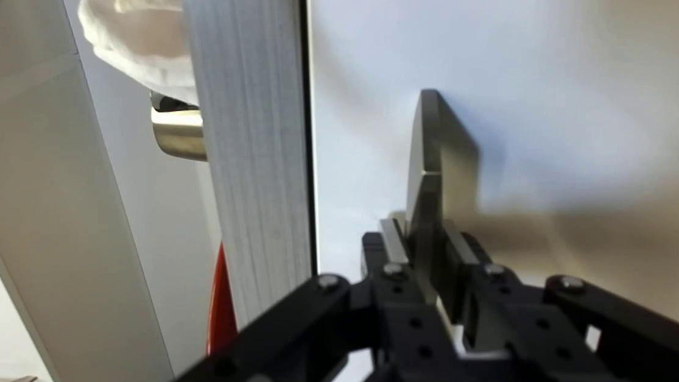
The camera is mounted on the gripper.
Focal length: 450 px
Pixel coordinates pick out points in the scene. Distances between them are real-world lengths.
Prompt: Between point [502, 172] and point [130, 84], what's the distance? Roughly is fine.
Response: 80 cm

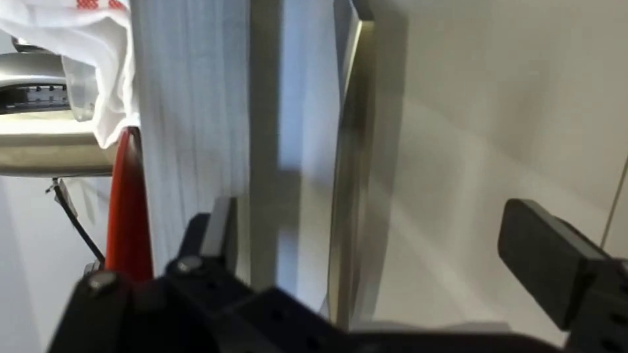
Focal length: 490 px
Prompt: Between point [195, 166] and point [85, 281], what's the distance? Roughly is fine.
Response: 7 cm

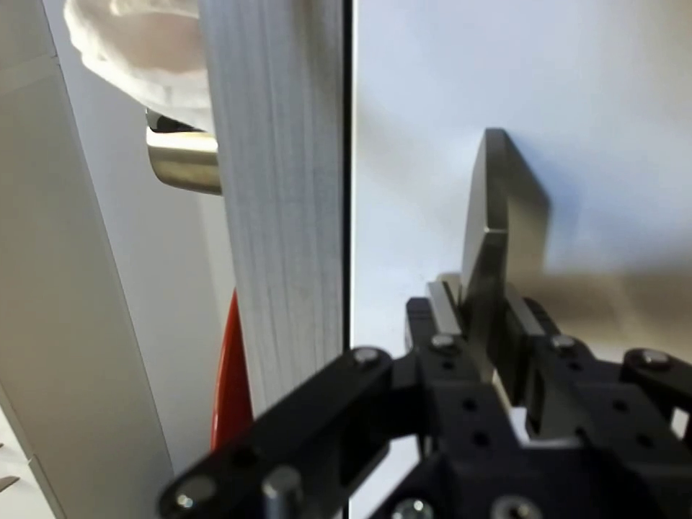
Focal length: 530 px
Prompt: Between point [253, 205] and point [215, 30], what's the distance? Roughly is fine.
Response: 5 cm

